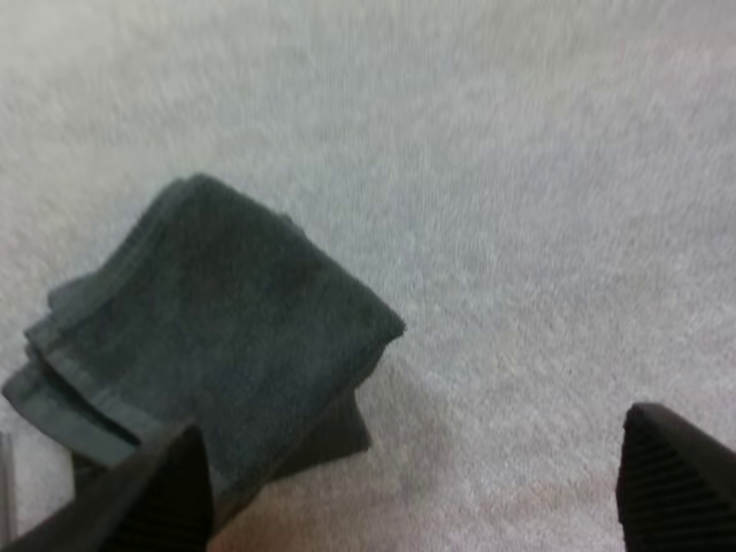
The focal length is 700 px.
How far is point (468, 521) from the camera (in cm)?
35.5
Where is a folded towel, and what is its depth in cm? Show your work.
Location: (208, 332)
Opposite edges: (98, 461), (300, 230)
Apparent size = sqrt((300 - 98)^2 + (461 - 230)^2) = 307 px
Actual size: about 14.8 cm
Distance = focal length * actual size / apparent size = 700 * 14.8 / 307 = 33.7 cm
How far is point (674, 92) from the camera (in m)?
0.44
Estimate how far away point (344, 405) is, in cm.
35.3
